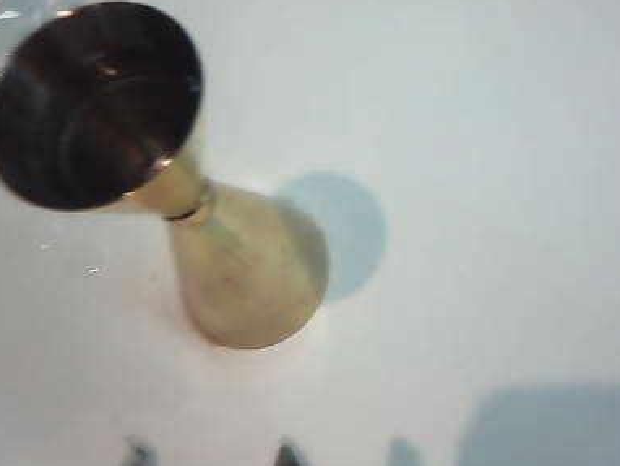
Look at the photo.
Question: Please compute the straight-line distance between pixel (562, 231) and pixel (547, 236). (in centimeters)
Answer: ~0.5 cm

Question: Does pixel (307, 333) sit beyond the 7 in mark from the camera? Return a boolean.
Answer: True

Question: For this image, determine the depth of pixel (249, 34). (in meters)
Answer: ~0.284 m

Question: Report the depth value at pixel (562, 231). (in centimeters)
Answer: ~24.0 cm

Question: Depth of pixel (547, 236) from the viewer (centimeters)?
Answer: ~24.0 cm

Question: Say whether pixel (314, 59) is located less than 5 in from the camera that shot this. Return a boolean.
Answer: False

